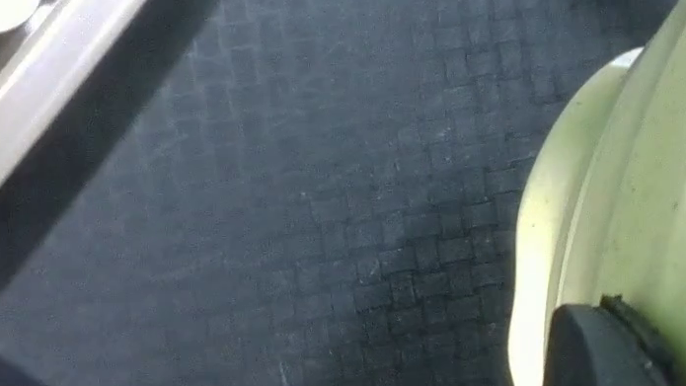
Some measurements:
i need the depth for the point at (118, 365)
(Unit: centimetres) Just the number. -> 28.7
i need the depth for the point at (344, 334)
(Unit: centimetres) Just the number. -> 31.0
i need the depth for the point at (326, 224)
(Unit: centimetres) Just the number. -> 30.7
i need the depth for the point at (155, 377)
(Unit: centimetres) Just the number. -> 29.0
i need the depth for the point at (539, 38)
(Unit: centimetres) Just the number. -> 33.0
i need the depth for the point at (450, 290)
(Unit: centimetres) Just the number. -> 32.2
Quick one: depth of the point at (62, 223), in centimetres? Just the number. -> 28.1
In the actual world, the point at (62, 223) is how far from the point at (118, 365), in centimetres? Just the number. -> 4.9
